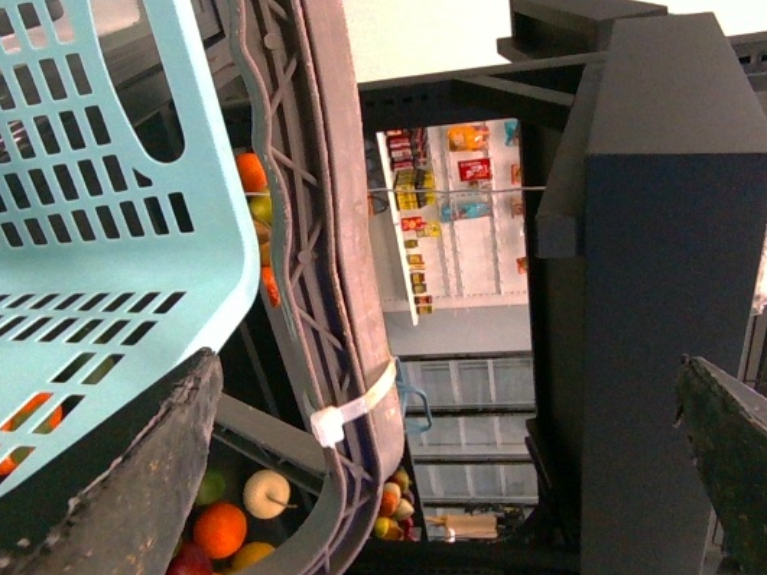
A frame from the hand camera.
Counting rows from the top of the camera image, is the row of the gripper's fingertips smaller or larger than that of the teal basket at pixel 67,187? Larger
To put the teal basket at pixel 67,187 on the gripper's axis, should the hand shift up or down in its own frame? Down
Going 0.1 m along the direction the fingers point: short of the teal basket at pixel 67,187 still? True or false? True
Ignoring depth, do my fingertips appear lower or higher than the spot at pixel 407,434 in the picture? Higher
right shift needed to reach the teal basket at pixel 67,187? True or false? False
